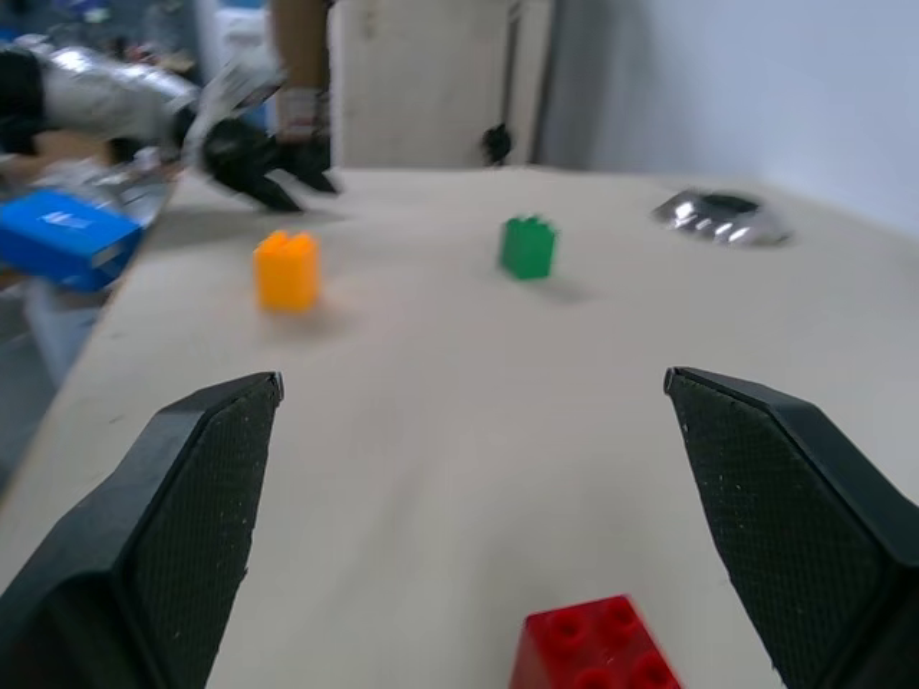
Prompt: If the red cube at column 595, row 645 were pushed sideways until it fit snugly against the orange-yellow cube at column 289, row 279, which way would it travel in the photo, left or right?
[A] left
[B] right
Response: [A]

Prompt: Would pushing the orange-yellow cube at column 289, row 279 away from the red cube at column 595, row 645 send it rightward in this image?
[A] no
[B] yes
Response: [A]

